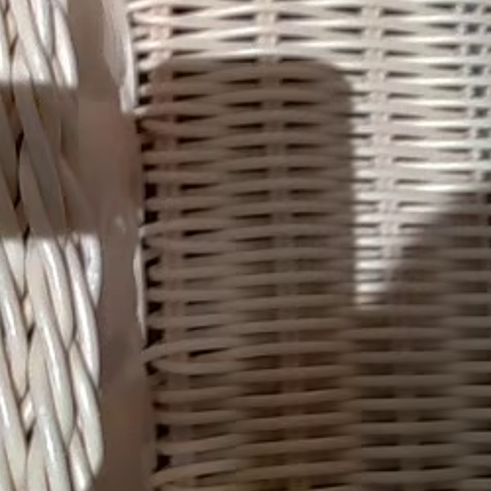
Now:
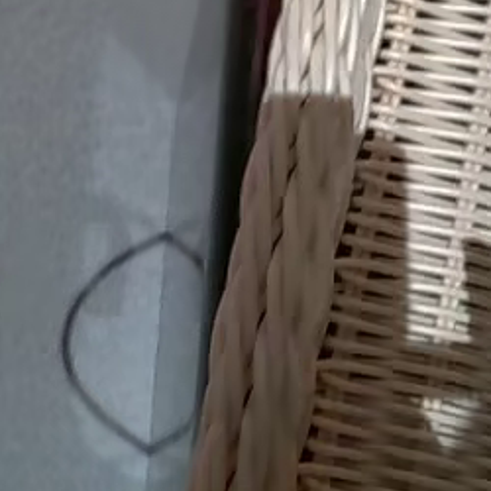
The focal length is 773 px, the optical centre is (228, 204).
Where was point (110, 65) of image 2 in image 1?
out of view
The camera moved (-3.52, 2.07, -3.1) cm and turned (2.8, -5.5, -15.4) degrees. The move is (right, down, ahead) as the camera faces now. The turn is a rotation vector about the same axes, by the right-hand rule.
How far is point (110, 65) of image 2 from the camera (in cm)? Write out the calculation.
Match in image 1: out of view, so can't triangulate
Depth by eye ≈ 59.4 cm
